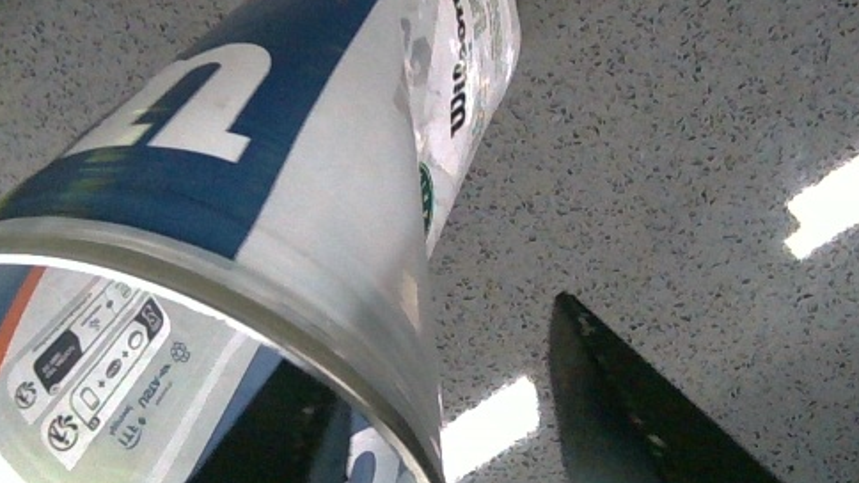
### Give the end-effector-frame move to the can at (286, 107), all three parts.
21mm to the left, 28mm up and 11mm forward

